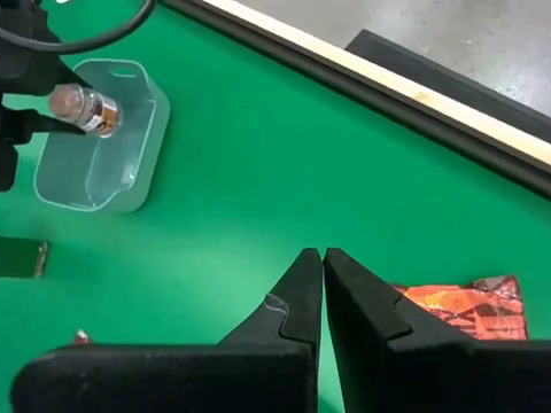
Tell me the distance between the camera and the packet @ column 467, row 312.
[a] 5.6 inches [b] 2.9 inches [c] 21.2 inches [d] 10.9 inches
d
Depth of the point at column 235, row 148 from the viewer?
[a] 22.4 inches [b] 15.3 inches
b
Estimate the distance from the camera to the point at column 301, row 60.
[a] 14.7 inches [b] 7.1 inches [c] 21.2 inches [d] 10.2 inches
a
What's the camera's distance to the point at column 425, row 219?
[a] 22.0 inches [b] 39.0 inches [c] 69.1 inches [d] 12.4 inches
d
How much is the distance from the point at column 493, row 93 to the packet @ column 467, row 312?
[a] 81.7 inches [b] 33.1 inches [c] 52.0 inches [d] 21.1 inches
d
Estimate the distance from the camera to the point at column 388, row 196.
[a] 13.0 inches [b] 37.3 inches [c] 22.0 inches
a
